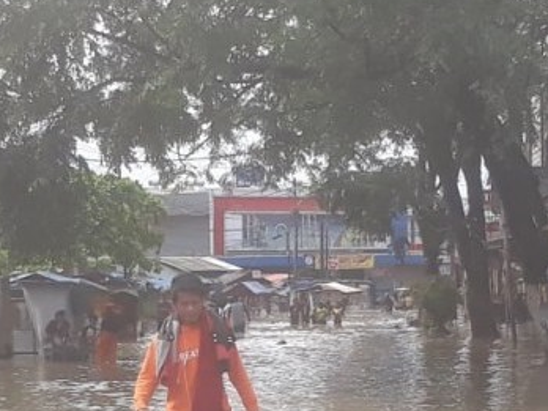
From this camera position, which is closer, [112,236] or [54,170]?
[54,170]

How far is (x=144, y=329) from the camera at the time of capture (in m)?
56.0

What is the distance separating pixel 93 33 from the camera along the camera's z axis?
24998 millimetres

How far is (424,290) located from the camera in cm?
4730

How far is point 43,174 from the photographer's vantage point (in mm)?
26881

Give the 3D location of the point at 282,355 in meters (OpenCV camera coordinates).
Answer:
(0.21, 3.55, 35.16)

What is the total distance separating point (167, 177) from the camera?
2849cm

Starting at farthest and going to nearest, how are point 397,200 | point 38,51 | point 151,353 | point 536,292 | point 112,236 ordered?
point 112,236
point 397,200
point 536,292
point 38,51
point 151,353

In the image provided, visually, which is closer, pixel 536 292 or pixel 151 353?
pixel 151 353

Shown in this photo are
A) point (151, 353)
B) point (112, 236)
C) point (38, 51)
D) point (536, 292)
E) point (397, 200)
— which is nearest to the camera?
point (151, 353)

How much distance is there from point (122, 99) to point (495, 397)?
9090 millimetres

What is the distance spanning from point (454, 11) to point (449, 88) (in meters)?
2.20

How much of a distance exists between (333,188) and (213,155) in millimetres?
14664

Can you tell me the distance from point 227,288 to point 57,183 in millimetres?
33353

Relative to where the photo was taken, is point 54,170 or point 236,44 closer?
point 236,44

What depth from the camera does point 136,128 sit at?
25.8m

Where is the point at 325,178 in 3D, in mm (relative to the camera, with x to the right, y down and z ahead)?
(1416, -740, 41682)

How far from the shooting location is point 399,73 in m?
21.5

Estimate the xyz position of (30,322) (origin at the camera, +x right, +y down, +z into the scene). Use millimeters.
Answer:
(-6463, 3089, 39009)

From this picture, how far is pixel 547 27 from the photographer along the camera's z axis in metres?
21.8

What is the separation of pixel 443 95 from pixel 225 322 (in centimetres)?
1357

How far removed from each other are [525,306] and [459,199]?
3.99m

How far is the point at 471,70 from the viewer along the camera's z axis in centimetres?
2070
